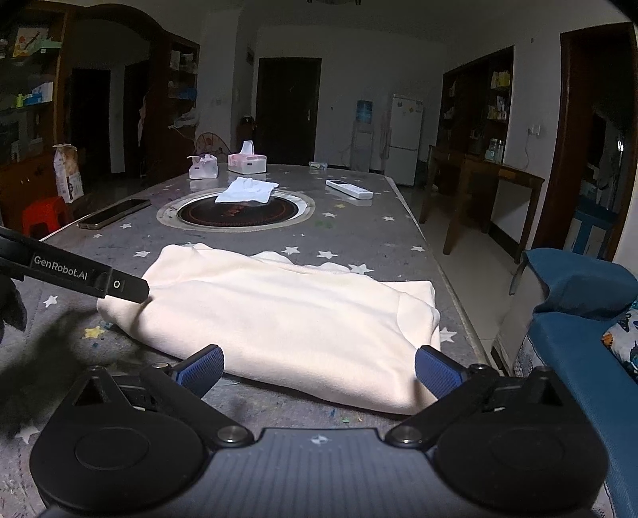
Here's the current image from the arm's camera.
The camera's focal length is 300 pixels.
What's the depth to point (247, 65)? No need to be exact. 377 cm
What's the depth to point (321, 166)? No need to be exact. 104 cm
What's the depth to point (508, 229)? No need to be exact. 239 cm
